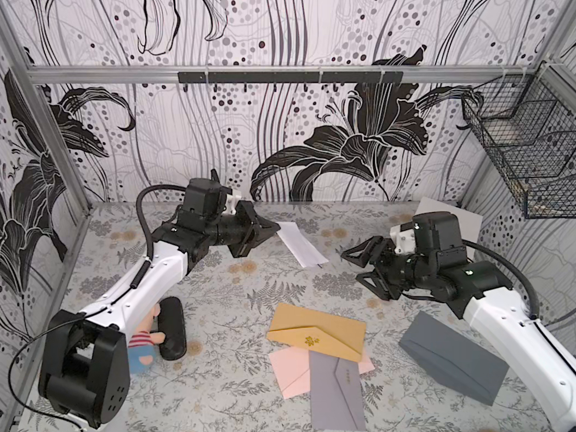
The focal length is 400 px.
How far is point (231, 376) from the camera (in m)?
0.901
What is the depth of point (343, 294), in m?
1.028
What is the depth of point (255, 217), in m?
0.729
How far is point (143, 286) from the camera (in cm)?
54.2
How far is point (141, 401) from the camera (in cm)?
86.3
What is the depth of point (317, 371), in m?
0.900
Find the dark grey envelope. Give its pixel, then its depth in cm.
(455, 361), 90.5 cm
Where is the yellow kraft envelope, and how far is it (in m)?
(302, 329), 0.958 m
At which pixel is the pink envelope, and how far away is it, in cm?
(291, 364), 91.2 cm
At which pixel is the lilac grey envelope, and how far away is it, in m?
(336, 384), 0.869 m
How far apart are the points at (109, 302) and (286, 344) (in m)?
0.528
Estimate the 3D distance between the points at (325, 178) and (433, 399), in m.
0.656
